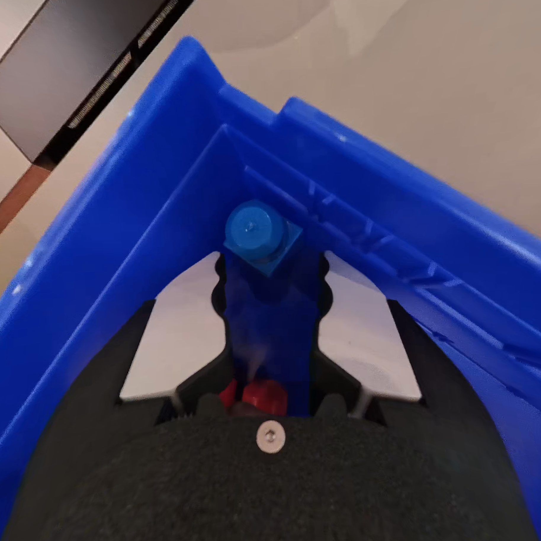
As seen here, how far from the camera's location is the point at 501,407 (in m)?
0.131

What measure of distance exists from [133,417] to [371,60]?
0.731 feet

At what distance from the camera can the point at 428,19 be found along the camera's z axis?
15.1 centimetres

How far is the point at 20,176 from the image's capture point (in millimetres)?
206

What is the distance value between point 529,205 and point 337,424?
0.176 metres

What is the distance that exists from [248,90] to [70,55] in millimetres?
162

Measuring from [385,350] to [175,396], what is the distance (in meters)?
0.060

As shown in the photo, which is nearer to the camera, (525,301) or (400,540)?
(400,540)

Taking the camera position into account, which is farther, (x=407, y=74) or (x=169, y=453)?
(x=407, y=74)

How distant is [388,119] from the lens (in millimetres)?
153

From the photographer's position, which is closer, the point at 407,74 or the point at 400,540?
the point at 400,540

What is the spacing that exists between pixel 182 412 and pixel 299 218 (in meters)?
0.090

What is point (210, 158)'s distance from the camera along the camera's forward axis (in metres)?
0.094

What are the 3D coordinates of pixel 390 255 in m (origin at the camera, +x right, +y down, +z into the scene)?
(0.044, -0.006, 0.087)

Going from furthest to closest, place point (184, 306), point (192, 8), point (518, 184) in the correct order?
point (192, 8) → point (518, 184) → point (184, 306)

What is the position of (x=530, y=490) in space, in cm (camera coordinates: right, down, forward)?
(14.2, 12.0, 12.7)

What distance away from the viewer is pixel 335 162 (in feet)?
0.206

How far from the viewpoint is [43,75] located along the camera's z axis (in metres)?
0.206

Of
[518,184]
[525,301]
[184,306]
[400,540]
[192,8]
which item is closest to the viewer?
[400,540]

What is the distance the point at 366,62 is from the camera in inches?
6.18

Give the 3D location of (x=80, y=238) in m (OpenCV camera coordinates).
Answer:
(-0.059, -0.010, 0.075)

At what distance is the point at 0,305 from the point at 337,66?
8.41 inches

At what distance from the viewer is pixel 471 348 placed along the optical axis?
114mm
